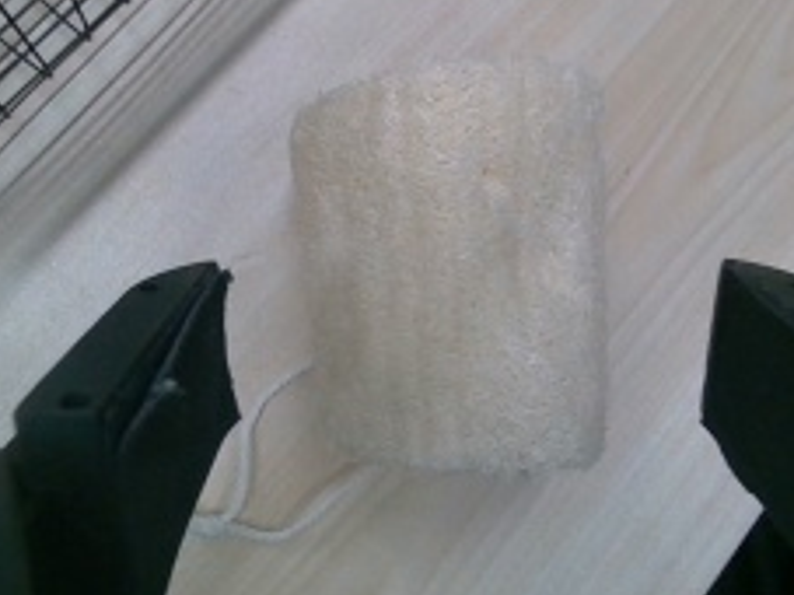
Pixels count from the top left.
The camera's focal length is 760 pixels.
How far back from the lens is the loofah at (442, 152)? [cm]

approx. 13.5 centimetres

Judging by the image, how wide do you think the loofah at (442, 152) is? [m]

approx. 0.059 metres

